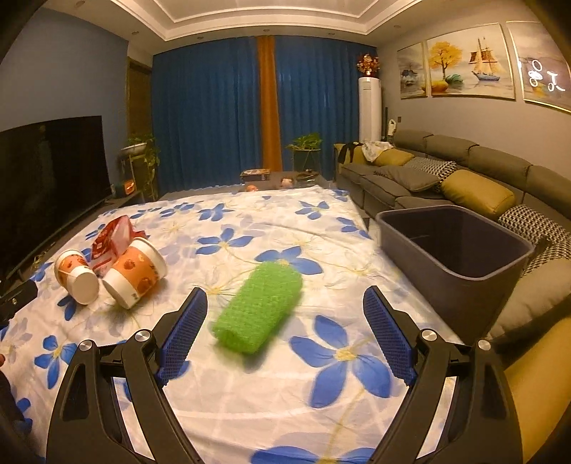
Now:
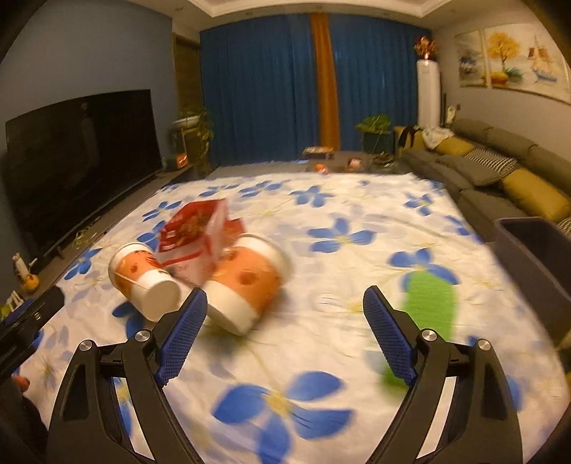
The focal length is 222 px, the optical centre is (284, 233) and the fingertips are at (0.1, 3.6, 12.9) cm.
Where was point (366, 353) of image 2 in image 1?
[211, 323]
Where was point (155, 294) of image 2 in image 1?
[81, 282]
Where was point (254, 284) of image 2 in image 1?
[132, 269]
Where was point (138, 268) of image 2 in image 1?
[72, 265]
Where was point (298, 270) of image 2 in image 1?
[180, 267]
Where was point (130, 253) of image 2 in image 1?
[68, 256]
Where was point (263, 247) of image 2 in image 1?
[143, 245]
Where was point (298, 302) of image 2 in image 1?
[173, 288]
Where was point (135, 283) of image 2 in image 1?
[69, 274]
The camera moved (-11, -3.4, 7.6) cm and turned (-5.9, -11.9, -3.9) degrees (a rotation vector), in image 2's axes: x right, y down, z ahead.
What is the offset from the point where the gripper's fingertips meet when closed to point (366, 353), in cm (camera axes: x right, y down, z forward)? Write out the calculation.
In image 1: (211, 323)
Lens distortion: too large to triangulate
Depth by eye ≈ 16.2 cm
Right of the camera ≈ 7.2 cm
Down from the camera ≈ 10.5 cm
Offset = (right, down, depth) − fingertips = (7.2, 10.5, 16.2) − (0.1, 3.6, 12.9) = (7.1, 6.9, 3.3) cm
If I closed now, would that point be between the fingertips? no
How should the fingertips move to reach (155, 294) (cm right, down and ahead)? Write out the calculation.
In image 1: (81, 282)
Lens distortion: too large to triangulate
Depth by eye ≈ 18.5 cm
Right of the camera ≈ -12.6 cm
Down from the camera ≈ 6.0 cm
Offset = (right, down, depth) − fingertips = (-12.6, 6.0, 18.5) − (0.1, 3.6, 12.9) = (-12.7, 2.4, 5.6) cm
If I closed now, would that point be between the fingertips? no
